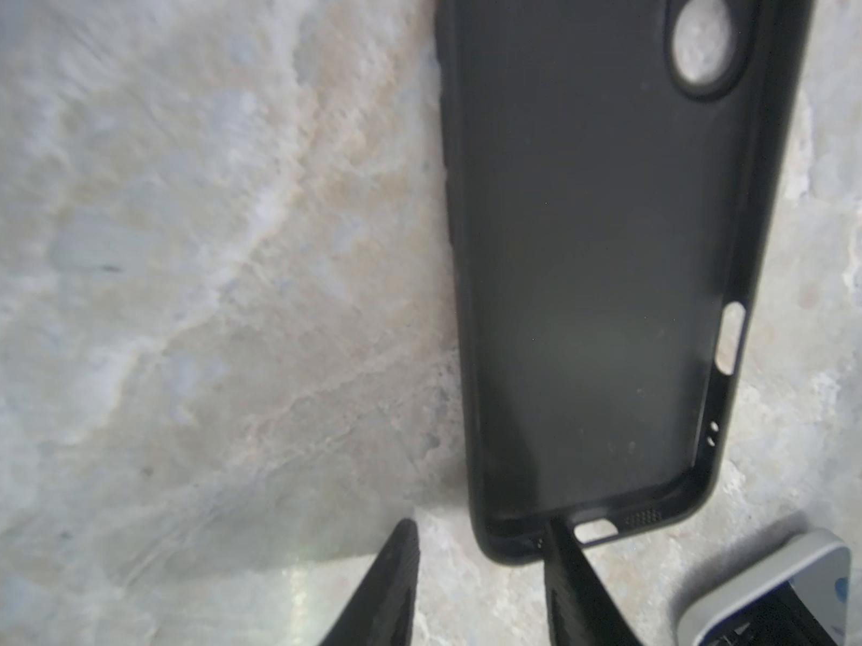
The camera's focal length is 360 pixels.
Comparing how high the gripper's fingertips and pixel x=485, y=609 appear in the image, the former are higher.
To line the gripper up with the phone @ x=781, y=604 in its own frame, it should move 109 mm to the right and 52 mm down.
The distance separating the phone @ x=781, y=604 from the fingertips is 121 mm.
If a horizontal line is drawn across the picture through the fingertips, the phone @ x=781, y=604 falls below it.
